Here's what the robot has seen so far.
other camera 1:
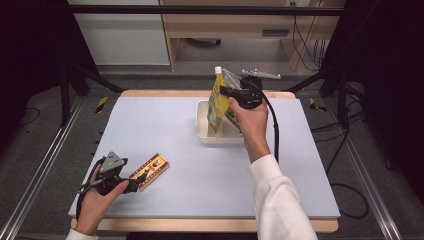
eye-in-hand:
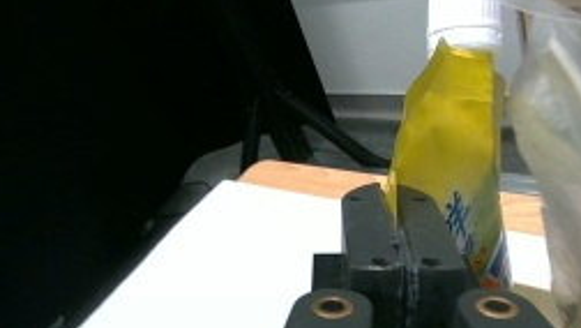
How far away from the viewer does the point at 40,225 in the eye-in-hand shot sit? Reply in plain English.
The camera is 1.4 metres from the point at 40,225 in the eye-in-hand shot.
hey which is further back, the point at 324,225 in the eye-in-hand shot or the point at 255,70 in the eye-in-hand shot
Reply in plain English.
That's the point at 255,70 in the eye-in-hand shot.
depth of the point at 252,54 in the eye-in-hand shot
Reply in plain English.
Roughly 1.5 metres from the viewpoint.
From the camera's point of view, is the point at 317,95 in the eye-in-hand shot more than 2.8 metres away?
No
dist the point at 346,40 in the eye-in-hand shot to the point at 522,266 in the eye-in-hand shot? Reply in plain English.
approx 1.4 metres
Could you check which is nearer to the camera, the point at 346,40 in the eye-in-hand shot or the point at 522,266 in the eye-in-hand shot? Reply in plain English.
The closer one is the point at 522,266 in the eye-in-hand shot.
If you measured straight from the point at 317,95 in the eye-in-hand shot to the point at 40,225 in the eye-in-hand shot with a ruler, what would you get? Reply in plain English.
It's about 0.9 metres.
